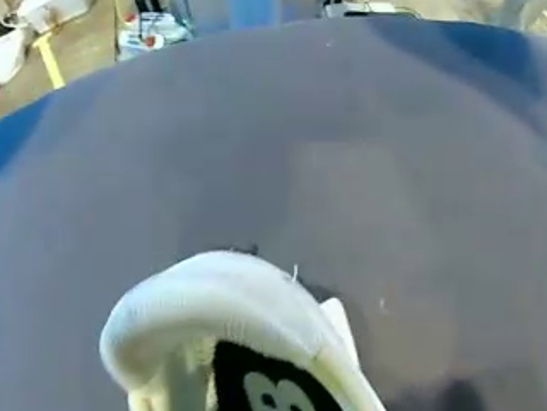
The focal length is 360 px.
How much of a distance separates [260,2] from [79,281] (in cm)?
50.5

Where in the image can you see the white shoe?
(182, 341)

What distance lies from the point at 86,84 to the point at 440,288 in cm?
30.3

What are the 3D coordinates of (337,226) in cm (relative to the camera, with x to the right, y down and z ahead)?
(3.5, 1.1, 19.4)

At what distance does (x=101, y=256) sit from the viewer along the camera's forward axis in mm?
201

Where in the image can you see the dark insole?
[262,406]

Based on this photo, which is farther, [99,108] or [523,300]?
[99,108]

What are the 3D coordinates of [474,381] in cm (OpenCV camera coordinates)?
(10.5, 9.0, 15.3)

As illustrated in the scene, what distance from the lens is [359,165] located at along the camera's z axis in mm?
208

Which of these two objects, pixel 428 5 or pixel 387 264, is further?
pixel 428 5

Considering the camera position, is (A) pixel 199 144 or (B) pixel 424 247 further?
(A) pixel 199 144

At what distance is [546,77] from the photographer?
0.238m

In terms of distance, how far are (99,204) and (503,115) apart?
0.920ft

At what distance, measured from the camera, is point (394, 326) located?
0.170 metres

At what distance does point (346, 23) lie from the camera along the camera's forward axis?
26.4 cm

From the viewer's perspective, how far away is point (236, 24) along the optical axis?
1.881 feet

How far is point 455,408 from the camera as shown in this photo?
0.148 meters

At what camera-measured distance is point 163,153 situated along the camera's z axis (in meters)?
0.225

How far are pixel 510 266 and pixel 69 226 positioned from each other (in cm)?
27.6
